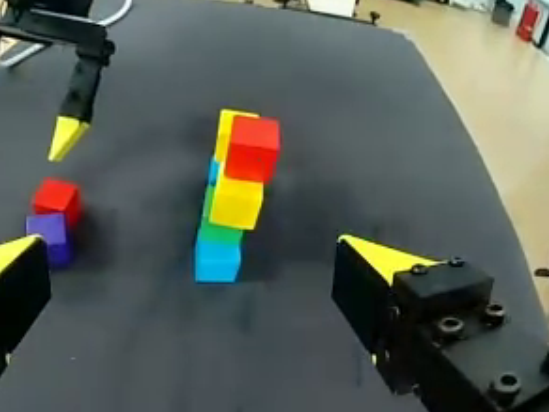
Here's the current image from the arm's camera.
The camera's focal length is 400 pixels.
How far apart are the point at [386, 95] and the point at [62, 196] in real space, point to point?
Around 450 mm.

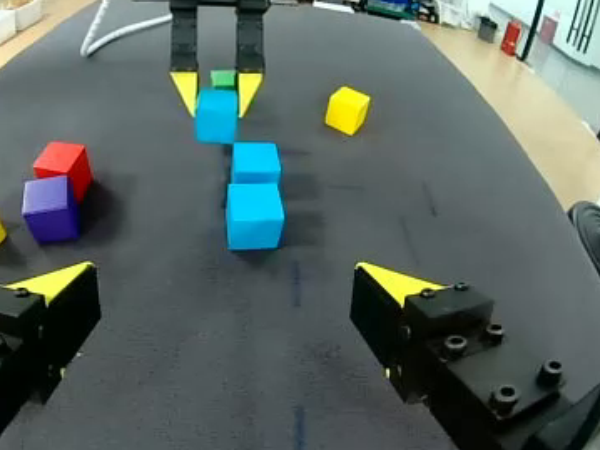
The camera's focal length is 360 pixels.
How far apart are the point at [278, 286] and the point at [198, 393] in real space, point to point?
Around 78 mm.

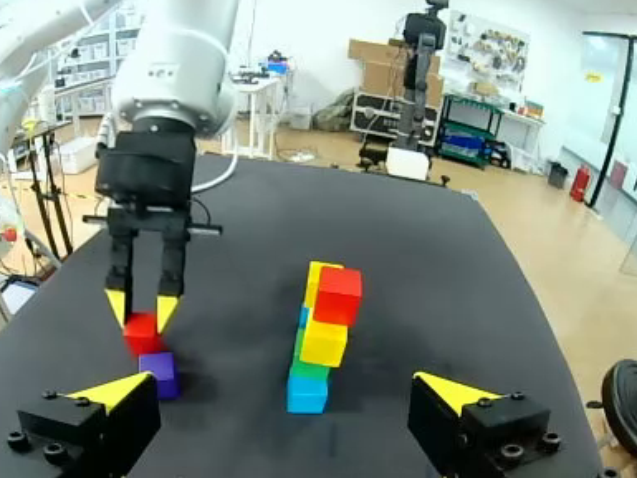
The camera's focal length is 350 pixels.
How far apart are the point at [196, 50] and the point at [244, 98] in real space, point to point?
Around 3717 mm.

